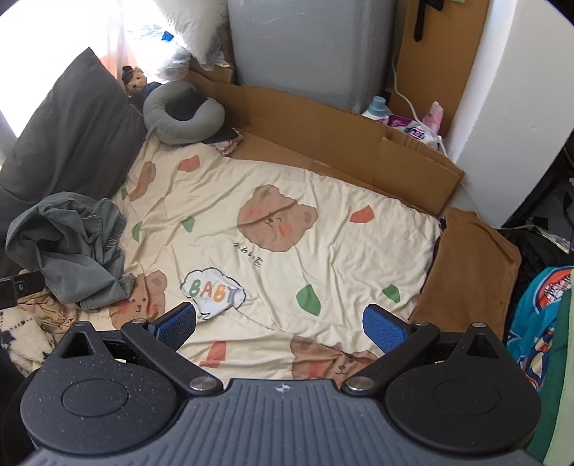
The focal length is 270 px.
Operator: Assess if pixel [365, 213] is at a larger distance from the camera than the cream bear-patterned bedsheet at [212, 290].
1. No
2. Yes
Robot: 2. Yes
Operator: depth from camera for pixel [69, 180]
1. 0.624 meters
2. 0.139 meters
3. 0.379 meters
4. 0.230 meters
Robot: 1. 0.624 meters
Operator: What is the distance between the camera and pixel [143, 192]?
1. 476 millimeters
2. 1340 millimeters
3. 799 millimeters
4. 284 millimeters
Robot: 3. 799 millimeters
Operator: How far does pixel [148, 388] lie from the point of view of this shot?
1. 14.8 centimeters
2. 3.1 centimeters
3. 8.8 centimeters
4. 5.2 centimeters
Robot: 4. 5.2 centimeters
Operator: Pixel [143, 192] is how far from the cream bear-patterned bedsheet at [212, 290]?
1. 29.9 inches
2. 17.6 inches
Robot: 2. 17.6 inches
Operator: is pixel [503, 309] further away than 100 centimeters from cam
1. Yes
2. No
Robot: 2. No
